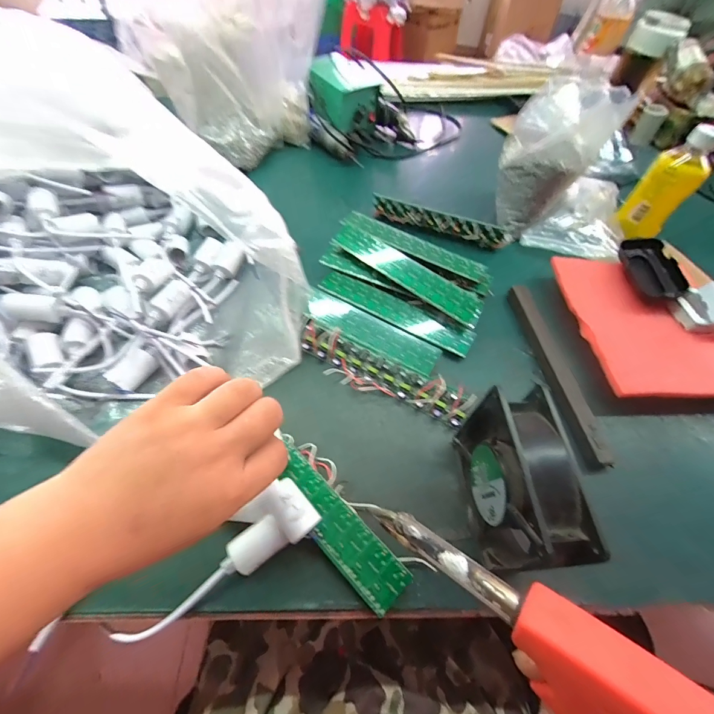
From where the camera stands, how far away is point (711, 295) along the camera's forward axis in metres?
0.422

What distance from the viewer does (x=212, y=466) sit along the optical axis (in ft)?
0.640

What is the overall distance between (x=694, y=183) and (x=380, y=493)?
0.602 meters

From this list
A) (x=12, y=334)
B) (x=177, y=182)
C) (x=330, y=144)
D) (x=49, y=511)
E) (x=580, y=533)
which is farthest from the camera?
(x=330, y=144)

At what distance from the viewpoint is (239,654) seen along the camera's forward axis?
374mm

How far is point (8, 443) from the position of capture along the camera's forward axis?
34.0 centimetres

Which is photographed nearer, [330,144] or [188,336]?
[188,336]

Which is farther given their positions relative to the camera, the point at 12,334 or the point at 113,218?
the point at 113,218

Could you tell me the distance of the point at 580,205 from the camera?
0.536 m

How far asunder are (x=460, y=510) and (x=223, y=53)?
73.1 cm

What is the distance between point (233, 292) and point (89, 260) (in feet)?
0.617

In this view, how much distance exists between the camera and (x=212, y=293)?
0.449m

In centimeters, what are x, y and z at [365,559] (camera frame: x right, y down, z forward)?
(0.7, 16.6, 28.7)

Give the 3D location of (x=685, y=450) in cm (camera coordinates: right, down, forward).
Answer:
(34.4, 9.8, 36.7)

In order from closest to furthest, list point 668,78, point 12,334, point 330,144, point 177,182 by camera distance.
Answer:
point 177,182, point 12,334, point 330,144, point 668,78

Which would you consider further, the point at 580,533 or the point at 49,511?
the point at 580,533

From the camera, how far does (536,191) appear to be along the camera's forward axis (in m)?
0.496

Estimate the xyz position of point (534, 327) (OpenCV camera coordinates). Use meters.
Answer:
(0.217, -0.036, 0.426)

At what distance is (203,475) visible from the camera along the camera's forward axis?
192 mm

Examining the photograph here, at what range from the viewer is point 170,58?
0.538 meters

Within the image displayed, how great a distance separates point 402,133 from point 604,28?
41.7 centimetres

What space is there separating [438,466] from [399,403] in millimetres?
77

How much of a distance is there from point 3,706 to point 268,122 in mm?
1393
